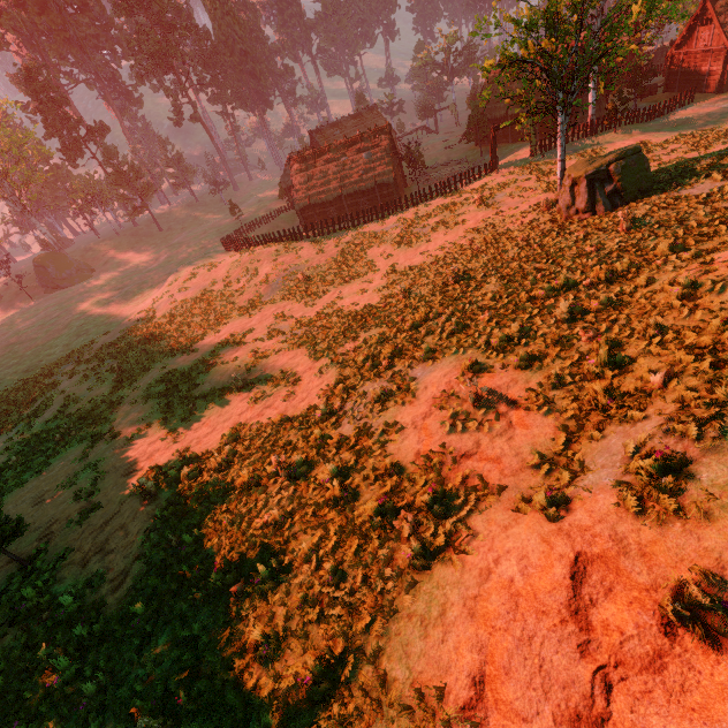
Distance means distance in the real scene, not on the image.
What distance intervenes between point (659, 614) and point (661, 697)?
72cm

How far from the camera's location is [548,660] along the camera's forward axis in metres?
4.33

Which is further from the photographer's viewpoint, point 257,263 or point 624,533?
point 257,263

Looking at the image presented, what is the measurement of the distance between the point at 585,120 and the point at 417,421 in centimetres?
4438

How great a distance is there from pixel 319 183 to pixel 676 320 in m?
41.9

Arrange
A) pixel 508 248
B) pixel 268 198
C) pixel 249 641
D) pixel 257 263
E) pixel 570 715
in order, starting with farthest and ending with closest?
pixel 268 198, pixel 257 263, pixel 508 248, pixel 249 641, pixel 570 715

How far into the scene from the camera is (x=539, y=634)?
14.9 ft

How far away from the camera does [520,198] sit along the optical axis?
1032 inches

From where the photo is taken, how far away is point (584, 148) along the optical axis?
105 ft

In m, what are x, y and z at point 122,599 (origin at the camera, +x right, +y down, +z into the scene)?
(-5.96, 5.81, 9.10)

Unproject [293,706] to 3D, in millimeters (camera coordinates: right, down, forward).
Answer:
(-1003, 4833, 5218)

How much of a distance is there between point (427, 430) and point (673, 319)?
5.82 metres

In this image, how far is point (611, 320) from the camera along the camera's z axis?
943cm

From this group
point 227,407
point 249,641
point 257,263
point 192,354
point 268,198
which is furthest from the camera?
point 268,198

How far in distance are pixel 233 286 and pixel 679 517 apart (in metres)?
30.7

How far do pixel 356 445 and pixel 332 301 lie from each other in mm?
15139

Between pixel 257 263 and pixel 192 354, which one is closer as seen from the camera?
pixel 192 354

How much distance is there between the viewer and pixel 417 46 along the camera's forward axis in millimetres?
73728

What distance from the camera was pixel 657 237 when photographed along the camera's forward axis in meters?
12.4

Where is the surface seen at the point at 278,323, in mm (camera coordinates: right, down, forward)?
(-5389, -2580, 23064)

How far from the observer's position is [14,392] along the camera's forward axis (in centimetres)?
2791

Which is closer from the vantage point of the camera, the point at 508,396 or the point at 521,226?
the point at 508,396

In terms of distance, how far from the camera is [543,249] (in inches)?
625
